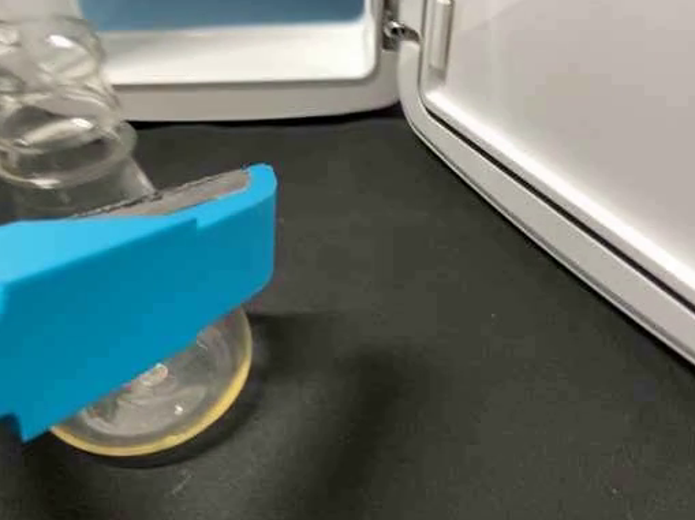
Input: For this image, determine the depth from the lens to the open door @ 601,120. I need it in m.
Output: 0.238
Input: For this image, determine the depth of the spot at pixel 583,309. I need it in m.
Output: 0.259
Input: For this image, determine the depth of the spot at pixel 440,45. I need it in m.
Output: 0.312
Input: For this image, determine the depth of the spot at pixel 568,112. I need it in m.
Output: 0.252
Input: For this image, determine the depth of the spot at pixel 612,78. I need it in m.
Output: 0.227
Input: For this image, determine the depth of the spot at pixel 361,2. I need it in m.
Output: 0.460
